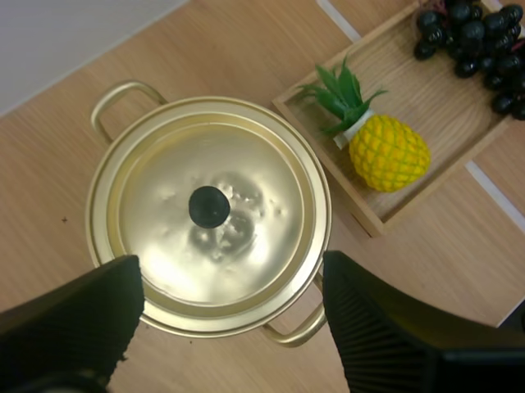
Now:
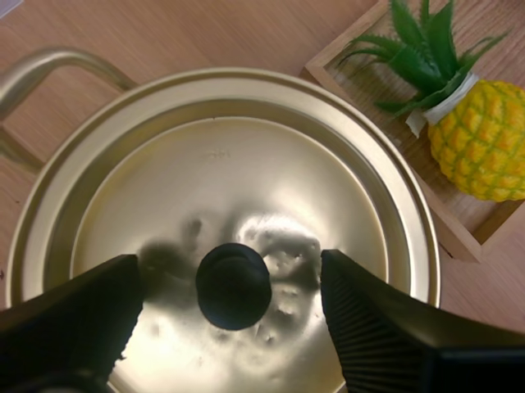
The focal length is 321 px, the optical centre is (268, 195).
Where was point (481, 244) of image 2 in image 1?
[384, 223]
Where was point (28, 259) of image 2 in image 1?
[99, 188]
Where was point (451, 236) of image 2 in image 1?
[365, 218]
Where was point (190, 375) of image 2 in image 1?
[180, 263]
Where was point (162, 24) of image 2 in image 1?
[185, 71]
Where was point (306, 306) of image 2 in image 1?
[251, 230]
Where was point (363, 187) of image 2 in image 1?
[290, 167]
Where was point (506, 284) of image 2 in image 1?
[410, 259]
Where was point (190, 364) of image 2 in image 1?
[180, 256]
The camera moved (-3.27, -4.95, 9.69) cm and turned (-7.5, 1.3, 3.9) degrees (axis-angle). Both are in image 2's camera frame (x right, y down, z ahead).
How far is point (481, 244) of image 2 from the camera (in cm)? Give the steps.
In image 1: (384, 223)
Lens distortion: small
With the camera's turn undone = (384, 223) rotated by (7.5, -1.3, -3.9) degrees = (376, 173)
Parallax in x = 376 - 481 = -105 px
Pixels from centre = 376 - 268 = 108 px
Depth = (focal length * move right - pixels from centre * move ahead) / parallax = (321 * (-3.27) - 108 * 9.69) / (-105) = (-1049.67 - 1046.52) / (-105) = -2096.19 / (-105) = 20.0 cm
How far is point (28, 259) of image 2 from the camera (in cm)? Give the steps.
In image 1: (99, 188)
Lens distortion: small
With the camera's turn undone = (99, 188) rotated by (7.5, -1.3, -3.9) degrees = (86, 157)
Parallax in y = 157 - 259 = -102 px
Pixels from centre = 157 - 195 = -38 px
Depth = (focal length * move down - pixels from centre * move ahead) / parallax = (321 * (-4.95) - (-38) * 9.69) / (-102) = (-1588.95 - (-368.22)) / (-102) = -1220.73 / (-102) = 12.0 cm
